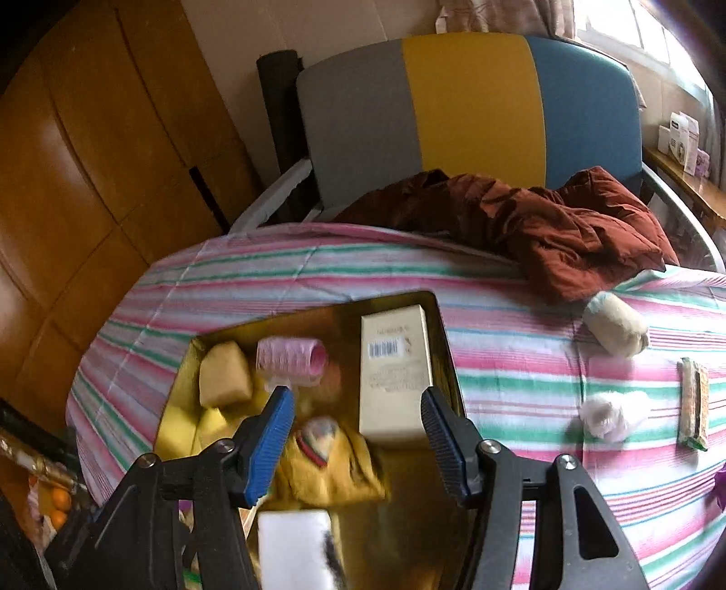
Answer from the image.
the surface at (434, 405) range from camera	3.7 inches
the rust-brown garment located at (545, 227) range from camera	9.3 inches
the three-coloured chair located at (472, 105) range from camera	21.4 inches
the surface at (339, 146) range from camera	30.5 inches
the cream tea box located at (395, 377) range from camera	7.3 inches
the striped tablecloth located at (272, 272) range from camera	16.2 inches
